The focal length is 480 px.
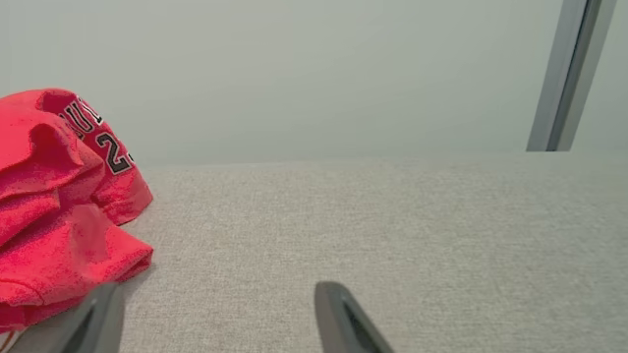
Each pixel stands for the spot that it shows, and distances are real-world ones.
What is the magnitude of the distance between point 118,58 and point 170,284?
0.507 meters

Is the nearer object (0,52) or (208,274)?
(208,274)

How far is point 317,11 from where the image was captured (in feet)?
2.198

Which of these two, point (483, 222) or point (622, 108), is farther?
point (622, 108)

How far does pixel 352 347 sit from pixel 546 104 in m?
0.737

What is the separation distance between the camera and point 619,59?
72.1cm

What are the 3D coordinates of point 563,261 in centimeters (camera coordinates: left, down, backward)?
(-13.8, 4.8, -28.8)

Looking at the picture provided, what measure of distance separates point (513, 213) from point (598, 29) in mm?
480

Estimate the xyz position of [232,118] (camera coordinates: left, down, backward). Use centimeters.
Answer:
(12.0, -8.4, -72.2)

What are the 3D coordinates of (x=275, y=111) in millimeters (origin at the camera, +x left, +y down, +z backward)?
(57, -92, -720)

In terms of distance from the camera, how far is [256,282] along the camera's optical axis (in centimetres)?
26.9

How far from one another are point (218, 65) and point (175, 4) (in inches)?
3.71

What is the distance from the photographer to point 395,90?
71.8 centimetres

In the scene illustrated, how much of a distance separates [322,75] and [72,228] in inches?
20.50

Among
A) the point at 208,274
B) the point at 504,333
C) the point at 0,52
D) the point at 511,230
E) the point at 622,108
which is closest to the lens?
the point at 504,333

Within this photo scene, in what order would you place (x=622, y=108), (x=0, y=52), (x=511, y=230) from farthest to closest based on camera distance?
(x=622, y=108), (x=0, y=52), (x=511, y=230)

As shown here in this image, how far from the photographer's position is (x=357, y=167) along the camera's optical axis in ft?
1.419

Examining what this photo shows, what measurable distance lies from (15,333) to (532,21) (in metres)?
0.688

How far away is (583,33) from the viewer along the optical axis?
2.339 feet

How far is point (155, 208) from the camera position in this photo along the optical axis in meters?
0.362

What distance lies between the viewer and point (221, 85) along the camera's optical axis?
27.57 inches

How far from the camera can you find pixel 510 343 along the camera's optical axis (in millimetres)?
228
